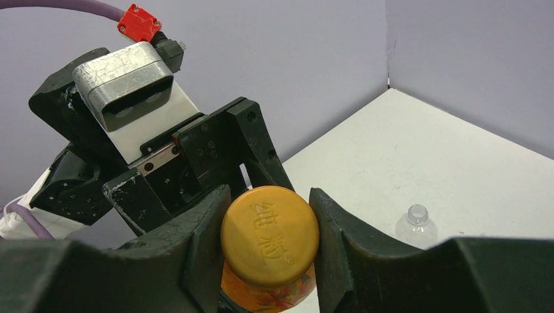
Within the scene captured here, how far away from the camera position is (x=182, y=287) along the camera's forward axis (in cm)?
6.9

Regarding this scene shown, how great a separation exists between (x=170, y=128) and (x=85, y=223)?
0.577ft

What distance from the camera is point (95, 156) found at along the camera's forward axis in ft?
0.813

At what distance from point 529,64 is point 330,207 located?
0.696 meters

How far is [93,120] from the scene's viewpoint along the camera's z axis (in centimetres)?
21.8

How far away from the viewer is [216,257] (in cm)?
11.0

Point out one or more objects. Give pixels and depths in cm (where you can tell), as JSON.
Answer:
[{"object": "golden-brown cap", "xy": [269, 228], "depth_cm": 11.0}, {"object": "open clear bottle", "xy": [416, 227]}]

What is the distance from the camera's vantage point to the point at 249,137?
20.0 centimetres

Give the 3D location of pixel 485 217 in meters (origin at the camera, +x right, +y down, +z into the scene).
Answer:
(0.438, 0.128, 0.584)

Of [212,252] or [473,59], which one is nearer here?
[212,252]

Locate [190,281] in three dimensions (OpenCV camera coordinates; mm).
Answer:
(-23, 33, 75)

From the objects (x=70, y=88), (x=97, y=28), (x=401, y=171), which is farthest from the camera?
(x=401, y=171)

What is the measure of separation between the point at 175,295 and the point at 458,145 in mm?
821

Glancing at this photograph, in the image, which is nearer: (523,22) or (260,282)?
(260,282)

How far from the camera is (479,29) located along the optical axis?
1.961 feet

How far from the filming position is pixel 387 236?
0.082 metres

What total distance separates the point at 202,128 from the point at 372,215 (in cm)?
56.8

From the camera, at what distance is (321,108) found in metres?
0.839
